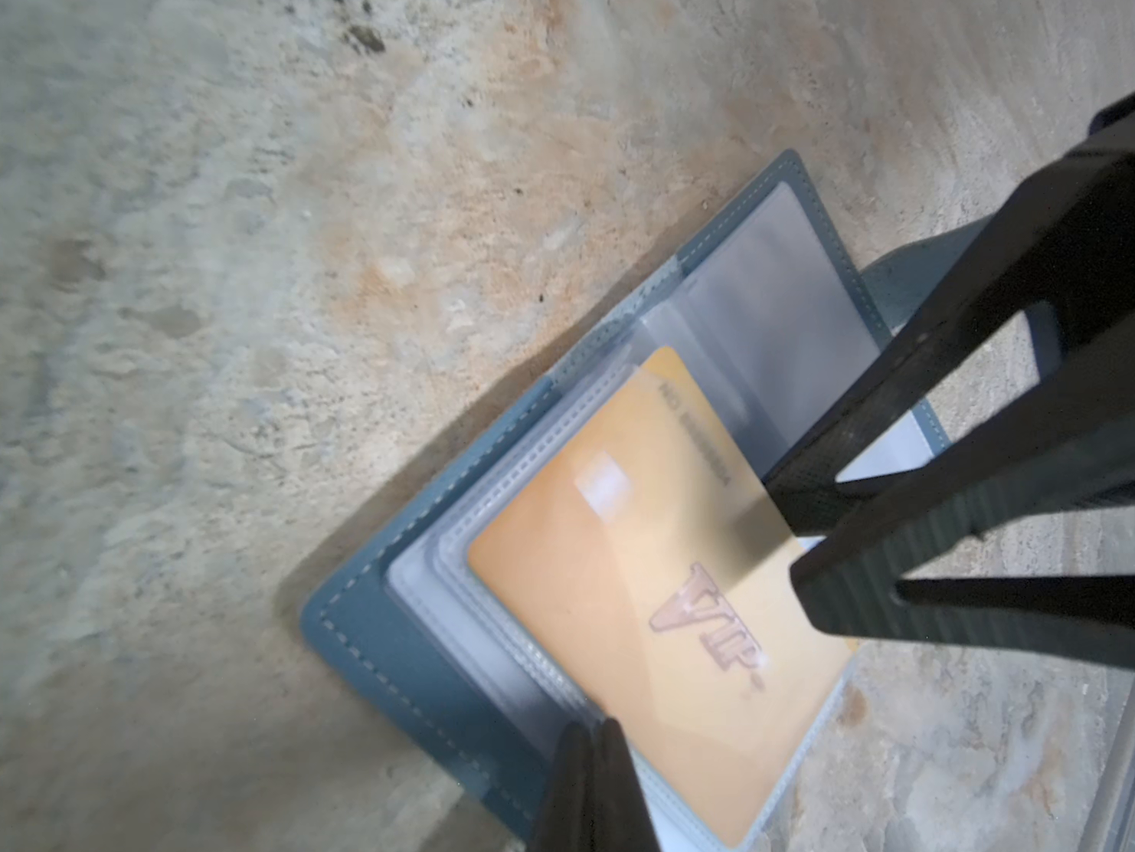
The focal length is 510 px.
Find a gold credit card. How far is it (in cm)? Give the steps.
Position in the image: (639, 553)
Endpoints: (590, 696), (783, 519)
Size in pixels = √((783 − 590)² + (696 − 519)²) = 262 px
Actual size ≈ 5.4 cm
Distance = focal length × actual size / size in pixels = 510 × 5.4 / 262 = 10.5 cm
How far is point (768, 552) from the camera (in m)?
0.112
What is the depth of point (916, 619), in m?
0.087
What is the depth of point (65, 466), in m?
0.071
